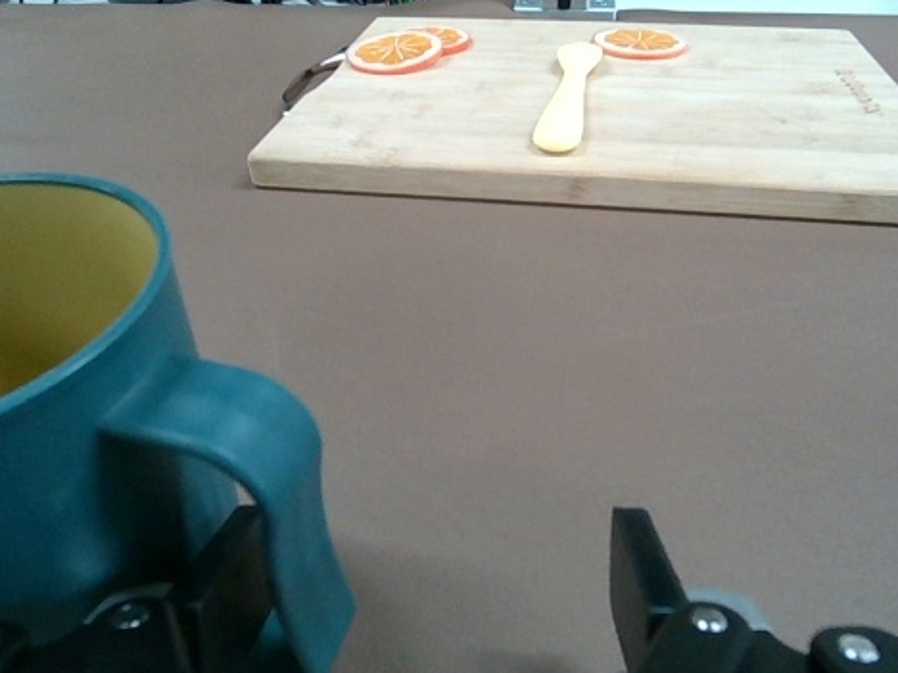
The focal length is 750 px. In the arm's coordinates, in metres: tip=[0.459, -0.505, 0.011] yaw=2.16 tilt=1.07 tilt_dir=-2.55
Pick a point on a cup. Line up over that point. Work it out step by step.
Cup: pixel (62, 455)
Spot straight below the gripper: (445, 616)
Gap right in the image ~ -0.050 m
Gap up in the image ~ -0.027 m, ignoring height (the point only appears above the landing spot because of the viewpoint)
Image right, in the arm's axes = (cos(yaw), sin(yaw)) = (cos(2.16), sin(2.16)) = (-0.556, 0.831)
Image up, in the arm's axes = (-sin(yaw), cos(yaw)) = (-0.831, -0.556)
Move = gap right * image right + gap up * image up = -0.050 * (-0.556, 0.831) + (-0.027) * (-0.831, -0.556) = (0.050, -0.027) m
Target = tip + move = (0.459, -0.505) + (0.050, -0.027) = (0.509, -0.532) m
Distance to move = sqrt(0.050**2 + (-0.027)**2) = 0.057 m
Lined up to begin with (within 0.02 m)? 0.057 >= 0.02, so no
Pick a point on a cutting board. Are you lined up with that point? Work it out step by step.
Cutting board: pixel (770, 121)
Spot straight below the gripper: (445, 616)
Gap right in the image ~ 0.156 m
Gap up in the image ~ 0.254 m
Image right, in the arm's axes = (cos(yaw), sin(yaw)) = (cos(2.16), sin(2.16)) = (-0.556, 0.831)
Image up, in the arm's axes = (-sin(yaw), cos(yaw)) = (-0.831, -0.556)
Move = gap right * image right + gap up * image up = 0.156 * (-0.556, 0.831) + 0.254 * (-0.831, -0.556) = (-0.298, -0.012) m
Target = tip + move = (0.459, -0.505) + (-0.298, -0.012) = (0.161, -0.517) m
Distance to move = sqrt((-0.298)**2 + (-0.012)**2) = 0.298 m
Lined up (within 0.02 m)? 0.298 >= 0.02, so no
